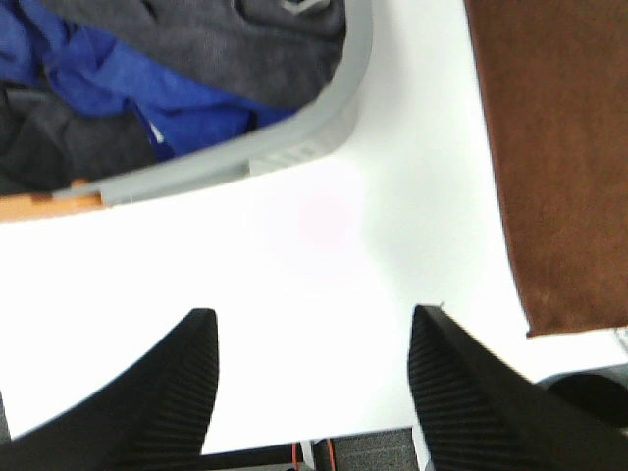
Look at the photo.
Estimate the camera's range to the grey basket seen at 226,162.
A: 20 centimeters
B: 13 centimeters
A: 20 centimeters
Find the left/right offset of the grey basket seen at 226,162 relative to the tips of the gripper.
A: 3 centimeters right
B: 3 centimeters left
B: 3 centimeters left
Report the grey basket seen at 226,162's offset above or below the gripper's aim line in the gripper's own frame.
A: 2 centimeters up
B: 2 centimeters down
A: 2 centimeters up
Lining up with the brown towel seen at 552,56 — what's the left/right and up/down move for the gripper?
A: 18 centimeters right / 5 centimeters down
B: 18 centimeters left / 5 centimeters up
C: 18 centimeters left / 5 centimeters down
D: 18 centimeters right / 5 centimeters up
D: 18 centimeters right / 5 centimeters up
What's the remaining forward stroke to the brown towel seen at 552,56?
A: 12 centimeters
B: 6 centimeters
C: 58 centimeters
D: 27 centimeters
D: 27 centimeters
